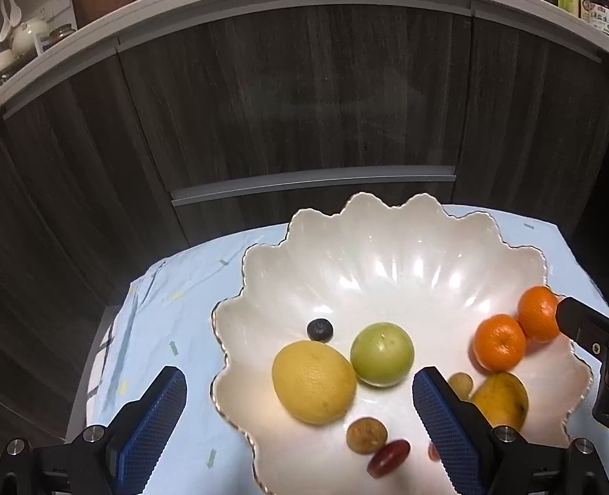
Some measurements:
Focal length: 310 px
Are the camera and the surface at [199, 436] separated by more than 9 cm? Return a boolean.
True
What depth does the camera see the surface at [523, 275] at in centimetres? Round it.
23
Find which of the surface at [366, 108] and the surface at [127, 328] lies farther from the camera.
surface at [366, 108]
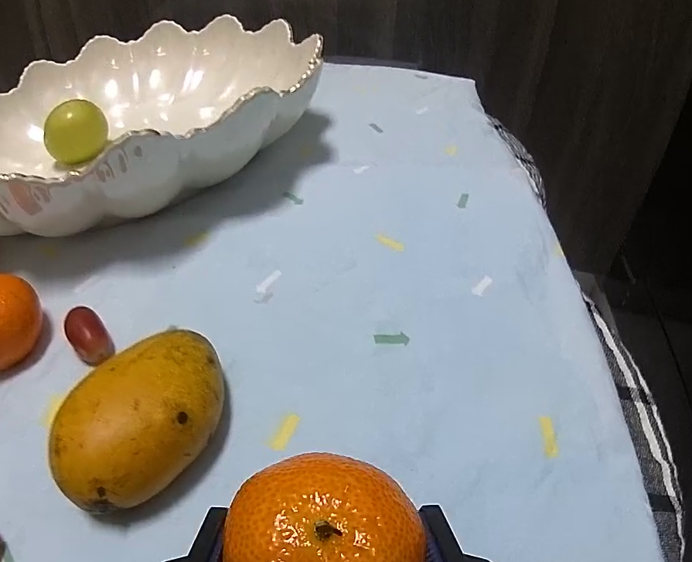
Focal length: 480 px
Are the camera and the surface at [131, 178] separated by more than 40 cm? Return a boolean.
False
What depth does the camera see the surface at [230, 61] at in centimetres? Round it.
36
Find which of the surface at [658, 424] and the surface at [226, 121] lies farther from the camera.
surface at [226, 121]
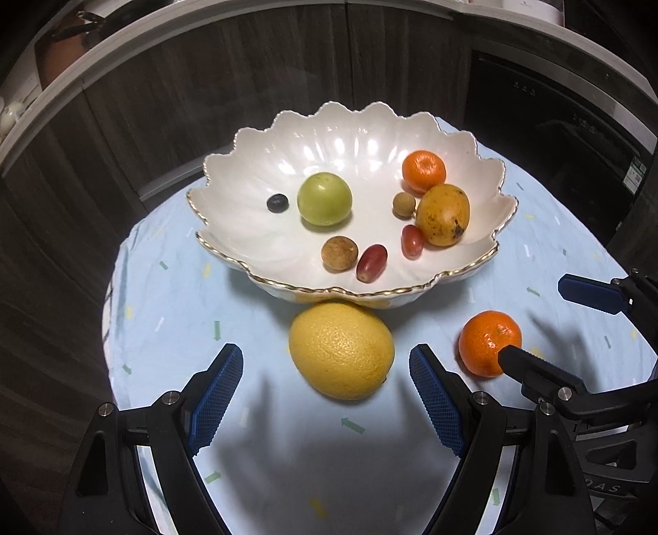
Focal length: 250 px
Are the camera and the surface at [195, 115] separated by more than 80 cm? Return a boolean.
False
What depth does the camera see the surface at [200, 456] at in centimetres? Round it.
13
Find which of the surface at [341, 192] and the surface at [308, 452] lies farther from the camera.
surface at [341, 192]
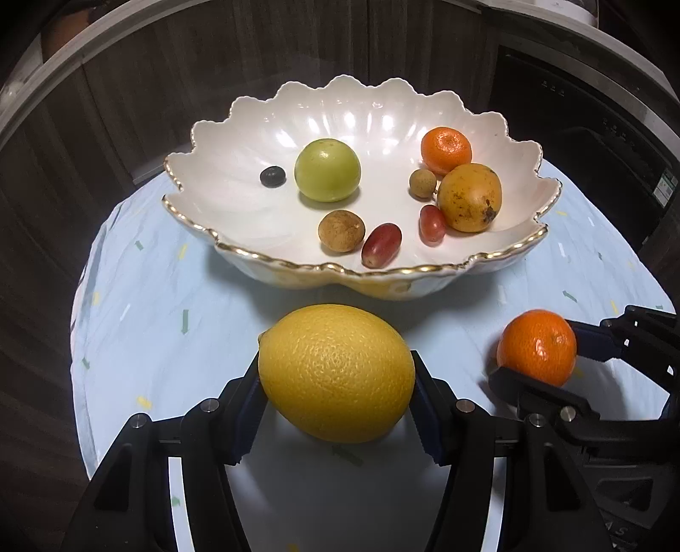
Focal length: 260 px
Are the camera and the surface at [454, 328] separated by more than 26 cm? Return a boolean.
False
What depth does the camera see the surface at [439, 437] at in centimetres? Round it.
7
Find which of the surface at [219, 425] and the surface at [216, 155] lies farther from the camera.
surface at [216, 155]
